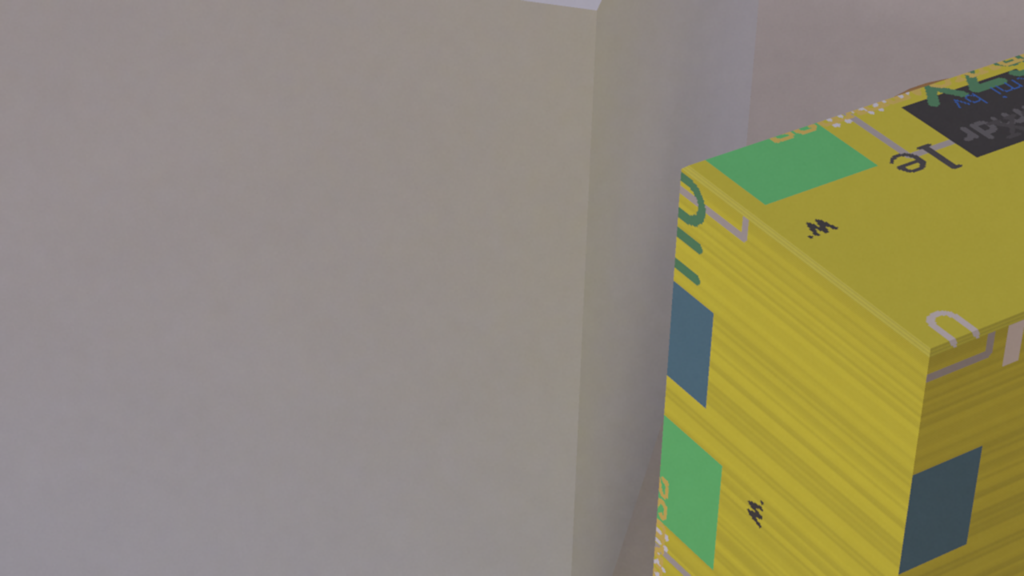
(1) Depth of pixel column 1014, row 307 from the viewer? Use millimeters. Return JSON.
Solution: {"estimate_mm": 358}
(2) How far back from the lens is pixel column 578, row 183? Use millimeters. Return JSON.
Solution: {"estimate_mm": 583}
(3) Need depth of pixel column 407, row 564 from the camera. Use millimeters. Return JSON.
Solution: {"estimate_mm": 662}
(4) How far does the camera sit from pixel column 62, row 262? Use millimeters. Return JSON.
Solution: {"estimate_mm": 634}
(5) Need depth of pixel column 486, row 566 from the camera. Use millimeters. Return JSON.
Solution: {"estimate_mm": 656}
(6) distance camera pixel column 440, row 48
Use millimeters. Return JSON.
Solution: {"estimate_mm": 572}
